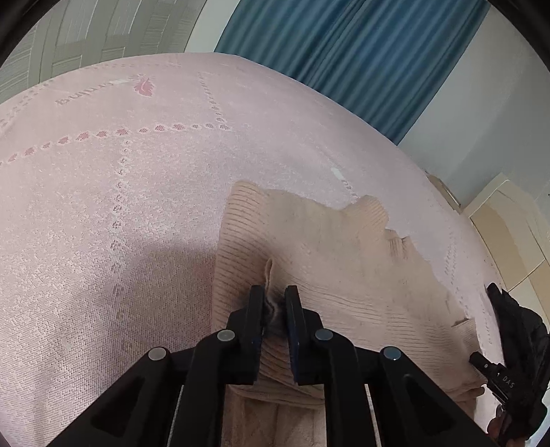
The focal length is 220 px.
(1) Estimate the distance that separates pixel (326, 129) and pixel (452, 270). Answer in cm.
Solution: around 47.5 cm
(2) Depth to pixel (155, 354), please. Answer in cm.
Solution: around 6.0 cm
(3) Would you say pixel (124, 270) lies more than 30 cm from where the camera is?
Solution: no
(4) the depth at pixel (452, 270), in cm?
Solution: around 38.5 cm
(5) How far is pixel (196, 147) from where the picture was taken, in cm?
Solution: around 23.5 cm
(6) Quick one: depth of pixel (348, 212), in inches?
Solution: around 9.9 in
